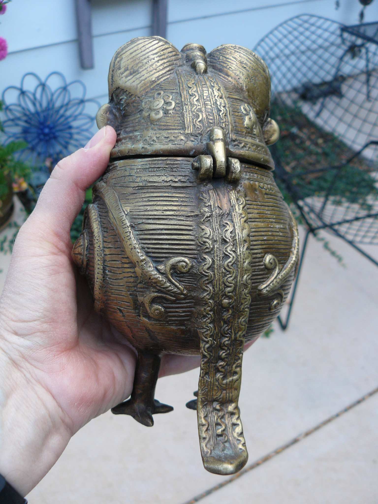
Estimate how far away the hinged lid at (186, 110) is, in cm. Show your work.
Edges: (97, 124), (275, 124)
Real span ≈ 9.5 cm
Apparent span = 275 − 97 = 178 px
Focal length ≈ 520 px
Depth = focal length × real span / apparent span = 520 × 9.5 / 178 = 27.8 cm
